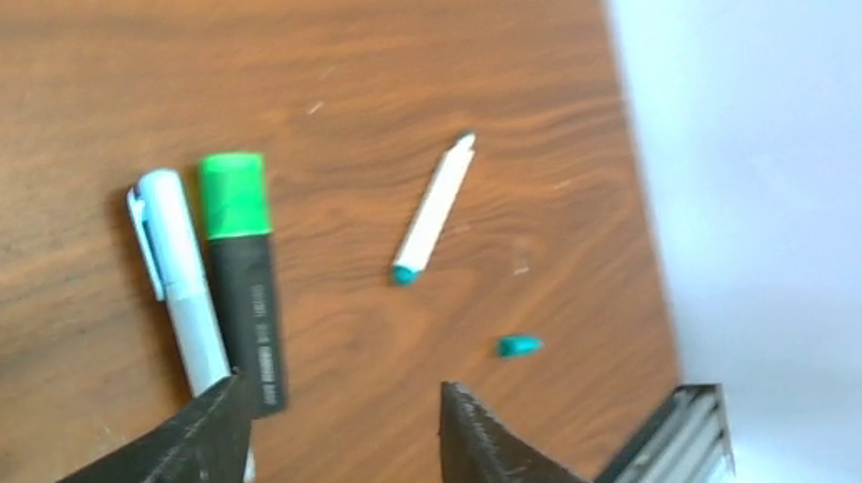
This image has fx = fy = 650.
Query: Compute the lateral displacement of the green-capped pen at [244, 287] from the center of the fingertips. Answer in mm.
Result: 44 millimeters left
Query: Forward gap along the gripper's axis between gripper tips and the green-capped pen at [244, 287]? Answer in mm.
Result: around 90 millimeters
